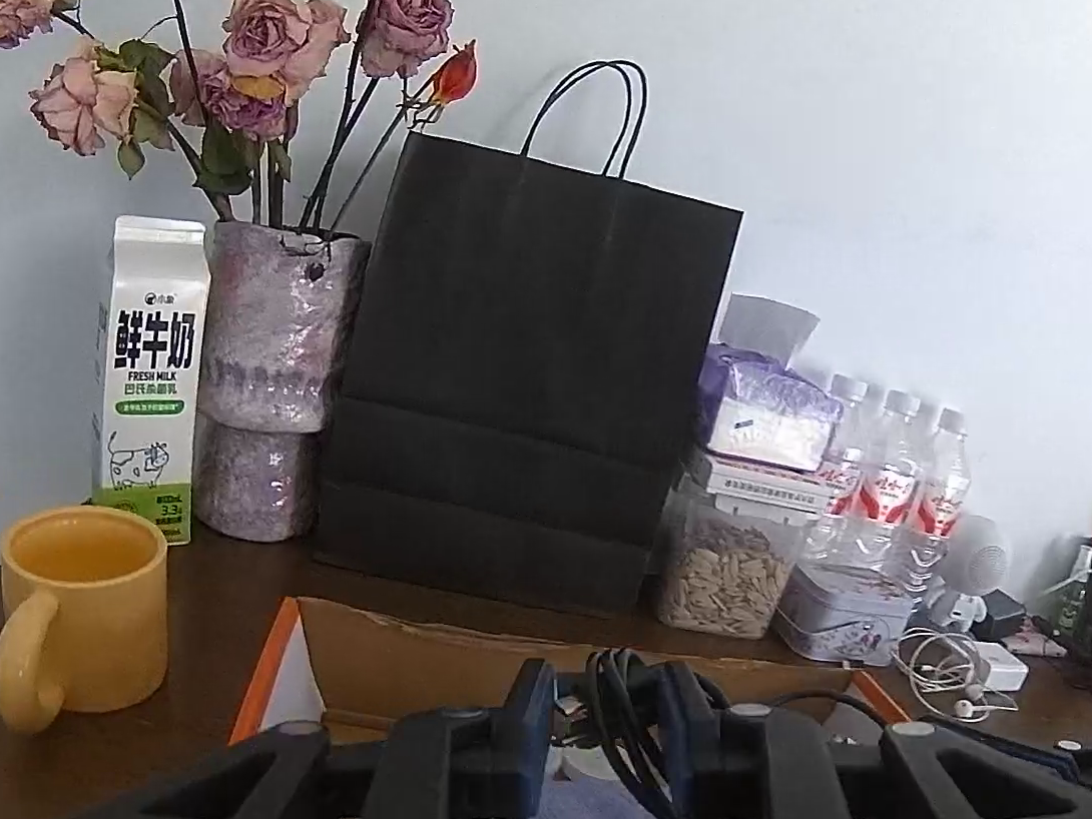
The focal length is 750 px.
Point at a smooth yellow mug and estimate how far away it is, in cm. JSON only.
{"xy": [113, 602], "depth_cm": 29.3}
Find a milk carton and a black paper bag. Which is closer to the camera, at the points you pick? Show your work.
Milk carton: at (152, 307), depth ≈ 41.7 cm
Black paper bag: at (509, 435), depth ≈ 53.6 cm
Comparison: 41.7 < 53.6
Answer: milk carton
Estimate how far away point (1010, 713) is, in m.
0.57
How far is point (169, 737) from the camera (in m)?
0.31
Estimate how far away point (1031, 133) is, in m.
0.61
